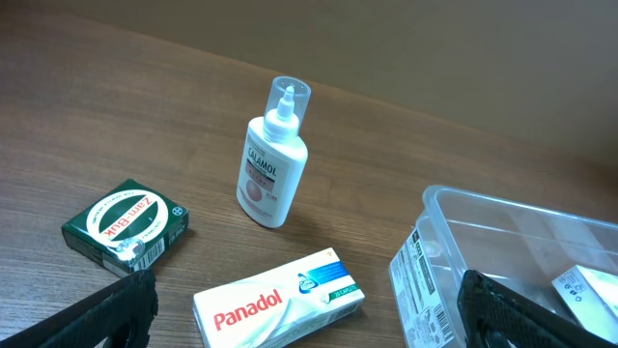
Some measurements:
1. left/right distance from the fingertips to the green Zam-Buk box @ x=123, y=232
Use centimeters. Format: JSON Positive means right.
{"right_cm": -13.9}
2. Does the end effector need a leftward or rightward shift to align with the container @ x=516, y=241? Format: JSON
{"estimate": "right"}
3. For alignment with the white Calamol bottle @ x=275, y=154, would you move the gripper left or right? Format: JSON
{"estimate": "left"}
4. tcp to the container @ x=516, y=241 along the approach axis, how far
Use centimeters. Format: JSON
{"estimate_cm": 15.7}
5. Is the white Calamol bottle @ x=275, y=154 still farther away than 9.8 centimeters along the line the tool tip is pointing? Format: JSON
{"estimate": true}
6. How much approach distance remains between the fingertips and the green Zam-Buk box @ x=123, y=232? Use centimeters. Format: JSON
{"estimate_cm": 11.7}
